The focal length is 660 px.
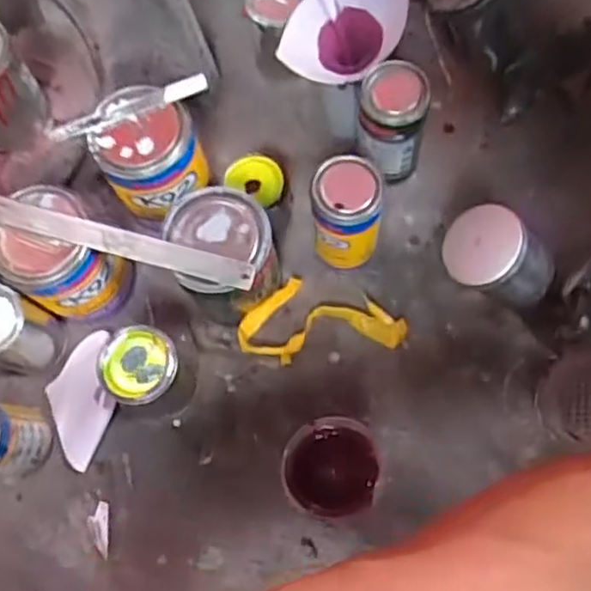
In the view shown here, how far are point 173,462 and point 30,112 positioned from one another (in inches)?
16.82

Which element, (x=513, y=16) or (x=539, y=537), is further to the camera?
(x=513, y=16)

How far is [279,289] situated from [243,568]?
0.280 metres

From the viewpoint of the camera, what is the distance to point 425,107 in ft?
2.063

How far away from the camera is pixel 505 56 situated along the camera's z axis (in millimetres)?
687

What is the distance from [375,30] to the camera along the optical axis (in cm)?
66.5

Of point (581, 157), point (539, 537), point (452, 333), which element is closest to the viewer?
point (539, 537)

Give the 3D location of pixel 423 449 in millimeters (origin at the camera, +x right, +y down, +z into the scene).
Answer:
(132, 159, 677)

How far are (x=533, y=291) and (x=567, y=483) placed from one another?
11.46 inches

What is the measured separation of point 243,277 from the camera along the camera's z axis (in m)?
0.602

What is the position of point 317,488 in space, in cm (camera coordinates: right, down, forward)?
(2.0, 17.1, 58.5)

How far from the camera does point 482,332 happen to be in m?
0.689

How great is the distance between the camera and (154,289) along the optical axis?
0.746m

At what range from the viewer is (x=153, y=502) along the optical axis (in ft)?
2.219

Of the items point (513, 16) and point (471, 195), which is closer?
point (513, 16)

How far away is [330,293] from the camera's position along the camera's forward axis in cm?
72.7

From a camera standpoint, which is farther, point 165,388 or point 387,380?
point 387,380

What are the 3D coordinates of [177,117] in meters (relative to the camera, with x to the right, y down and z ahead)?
(-0.113, -0.171, 0.644)

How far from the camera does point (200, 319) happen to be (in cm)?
72.9

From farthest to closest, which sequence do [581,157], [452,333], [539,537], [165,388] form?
[581,157]
[452,333]
[165,388]
[539,537]

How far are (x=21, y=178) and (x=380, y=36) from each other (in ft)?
1.465

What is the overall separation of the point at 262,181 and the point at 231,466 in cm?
29.9

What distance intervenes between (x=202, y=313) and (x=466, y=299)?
28.5 centimetres
